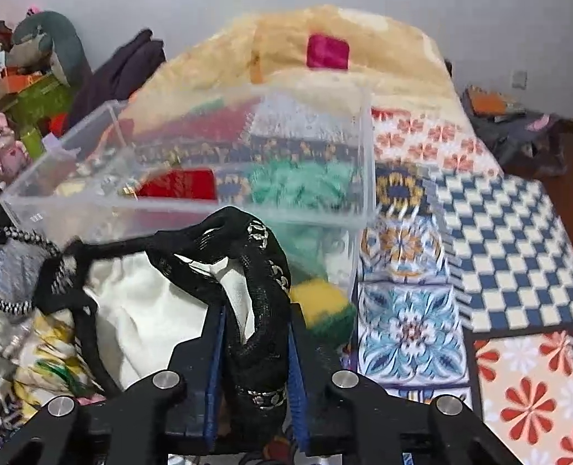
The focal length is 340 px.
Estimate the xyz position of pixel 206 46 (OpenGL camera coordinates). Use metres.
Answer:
(-0.174, 0.430, -0.692)

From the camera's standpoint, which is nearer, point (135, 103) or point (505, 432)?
point (505, 432)

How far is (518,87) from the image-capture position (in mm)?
1276

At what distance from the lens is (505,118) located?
1058 mm

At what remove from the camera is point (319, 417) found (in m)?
0.069

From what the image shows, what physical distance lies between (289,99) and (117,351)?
0.436 metres

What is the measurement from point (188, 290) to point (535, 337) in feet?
0.670

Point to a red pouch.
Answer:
(179,186)

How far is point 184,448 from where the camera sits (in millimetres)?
62

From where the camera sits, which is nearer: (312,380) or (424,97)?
(312,380)

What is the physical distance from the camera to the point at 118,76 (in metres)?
0.761

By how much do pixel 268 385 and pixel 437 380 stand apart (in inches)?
4.30

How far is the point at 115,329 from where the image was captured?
12.3cm

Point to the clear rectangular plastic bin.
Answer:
(204, 214)

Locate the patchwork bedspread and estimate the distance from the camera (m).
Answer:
(509,219), 0.240 m

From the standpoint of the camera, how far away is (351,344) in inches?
7.05

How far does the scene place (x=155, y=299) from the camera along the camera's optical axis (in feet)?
0.416

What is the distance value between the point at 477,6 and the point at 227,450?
166.7cm

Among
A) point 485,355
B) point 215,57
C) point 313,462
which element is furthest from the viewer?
point 215,57

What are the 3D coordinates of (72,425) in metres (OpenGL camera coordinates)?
(-0.044, -0.042, -0.054)
